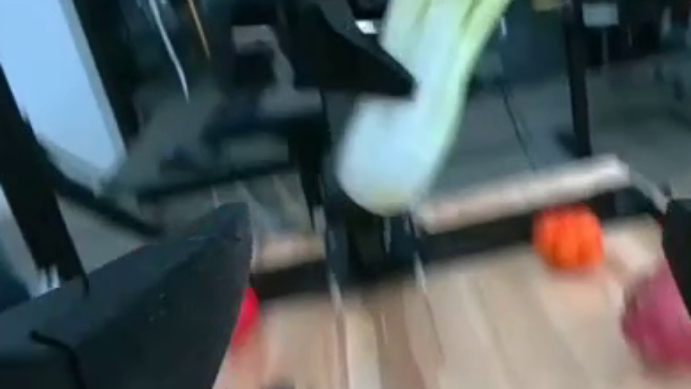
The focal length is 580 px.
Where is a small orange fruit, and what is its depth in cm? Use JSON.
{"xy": [565, 228], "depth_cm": 67.2}
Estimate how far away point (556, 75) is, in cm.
371.4
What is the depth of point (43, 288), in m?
0.66
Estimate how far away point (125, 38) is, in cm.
343.3
